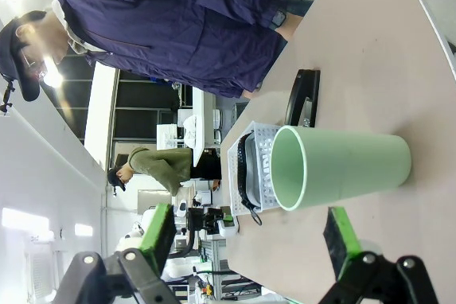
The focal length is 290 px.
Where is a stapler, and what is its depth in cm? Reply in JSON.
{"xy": [303, 97], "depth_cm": 51.8}
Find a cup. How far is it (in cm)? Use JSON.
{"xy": [339, 165], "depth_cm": 25.7}
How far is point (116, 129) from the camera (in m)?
5.181
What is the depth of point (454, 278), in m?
0.208
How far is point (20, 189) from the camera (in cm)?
211.8
